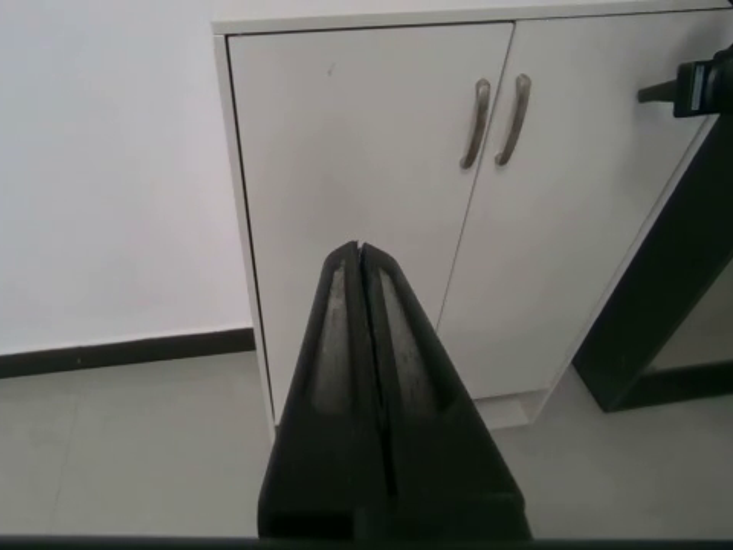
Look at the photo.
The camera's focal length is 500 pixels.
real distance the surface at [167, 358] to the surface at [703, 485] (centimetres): 93.2
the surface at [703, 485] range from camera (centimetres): 85.0
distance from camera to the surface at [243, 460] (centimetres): 79.9
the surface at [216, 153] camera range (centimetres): 65.5
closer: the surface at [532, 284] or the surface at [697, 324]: surface at [532, 284]
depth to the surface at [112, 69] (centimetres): 56.0
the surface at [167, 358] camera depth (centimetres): 90.2
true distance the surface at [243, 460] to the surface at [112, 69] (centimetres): 60.3
